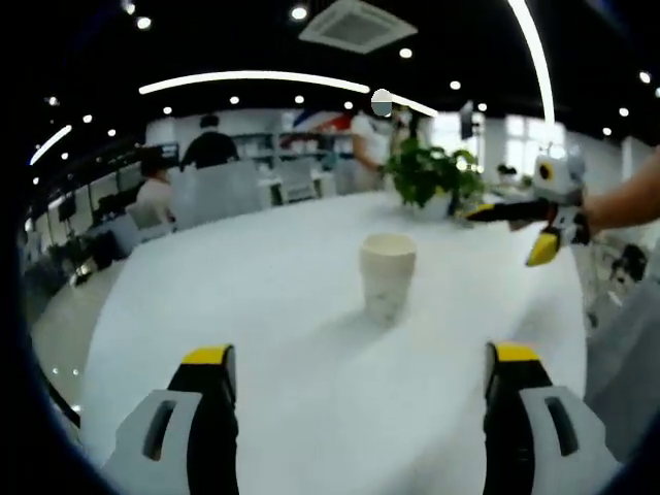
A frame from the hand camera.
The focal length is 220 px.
Q: How far away does the white table at pixel 258,309 sit from the point where this was shot?
A: Roughly 0.318 meters from the viewpoint.
Q: Tell me the distance between the camera and the potted green plant at pixel 428,175.
A: I'd estimate 0.656 meters.
Q: depth from camera for pixel 205,193
A: 0.819 meters or so.
Q: Could you estimate how far pixel 166,283 is from the camera?
A: Looks like 0.370 meters.
Q: pixel 259,261 further from lens than pixel 319,219
A: no
Q: Depth check: is pixel 338,303 in front of pixel 426,158 from the camera's point of view?
A: yes
Q: Can you tell how far pixel 424,197 is from the camera?
A: Maybe 0.717 meters.
